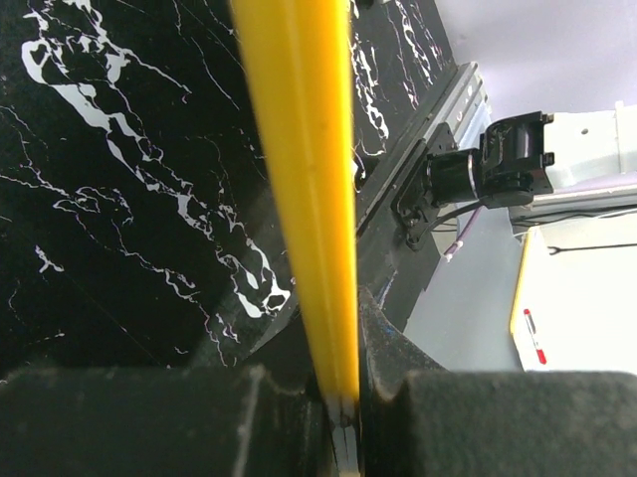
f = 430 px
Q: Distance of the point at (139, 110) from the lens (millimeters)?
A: The point at (139, 110) sits about 257 millimetres away.
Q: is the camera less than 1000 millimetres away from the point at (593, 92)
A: Yes
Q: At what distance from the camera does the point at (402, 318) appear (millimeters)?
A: About 458 millimetres.
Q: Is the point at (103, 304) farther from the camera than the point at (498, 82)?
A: No
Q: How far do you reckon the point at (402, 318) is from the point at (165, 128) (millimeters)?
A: Looks like 304 millimetres.
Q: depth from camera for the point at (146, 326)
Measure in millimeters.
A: Maybe 250 millimetres.
